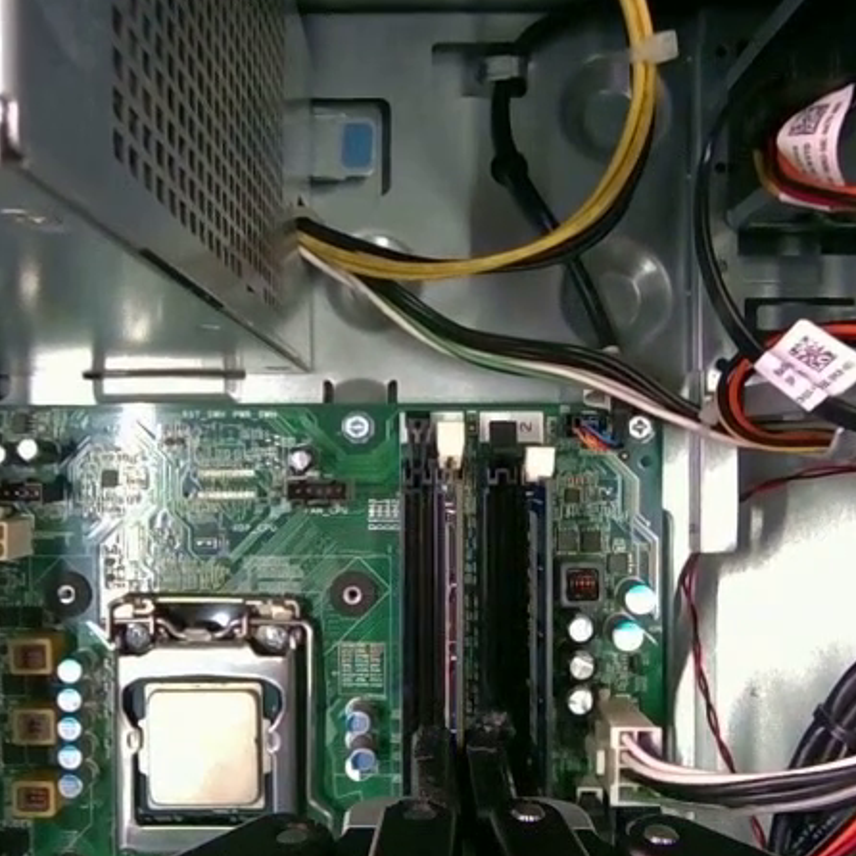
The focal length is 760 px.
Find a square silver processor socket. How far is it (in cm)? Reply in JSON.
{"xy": [204, 759], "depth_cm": 19.3}
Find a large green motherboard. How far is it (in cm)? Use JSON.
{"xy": [104, 634], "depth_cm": 19.8}
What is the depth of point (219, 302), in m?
0.116
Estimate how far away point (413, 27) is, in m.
0.208
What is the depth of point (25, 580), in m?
0.199
